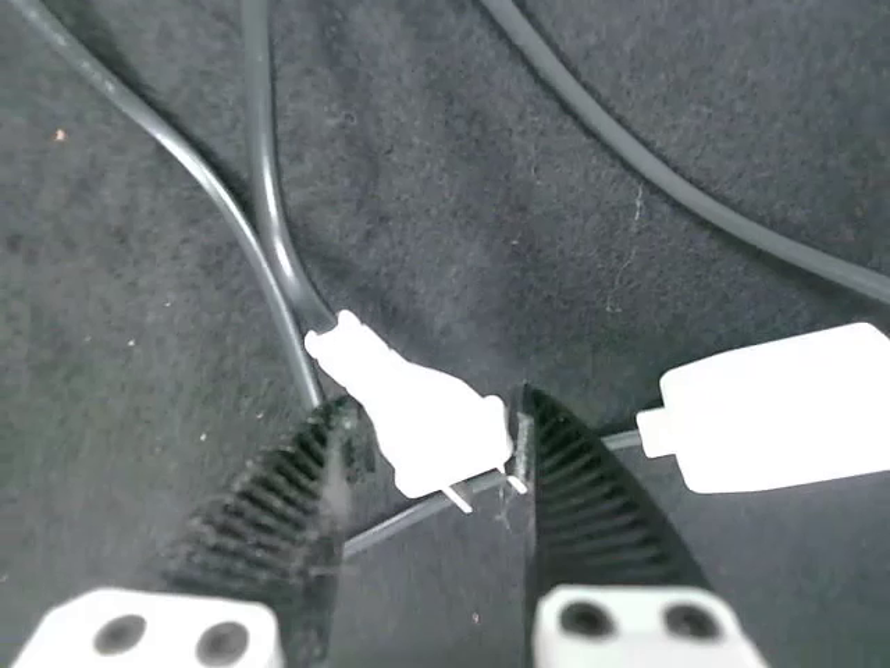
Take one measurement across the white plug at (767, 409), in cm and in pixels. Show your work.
True size ≈ 3.2 cm
Edges: (757, 345), (781, 486)
Size in the image = √((781 - 757)² + (486 - 345)²) = 143 px
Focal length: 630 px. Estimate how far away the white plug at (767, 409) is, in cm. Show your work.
Distance from the camera = focal length · true size / size in the image = 630 · 3.2 / 143 = 14.1 cm
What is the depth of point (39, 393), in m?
0.16
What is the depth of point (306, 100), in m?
0.13
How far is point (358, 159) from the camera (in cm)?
13.8
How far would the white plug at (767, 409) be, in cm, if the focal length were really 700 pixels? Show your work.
Distance from the camera = focal length · true size / size in the image = 700 · 3.2 / 143 = 15.7 cm
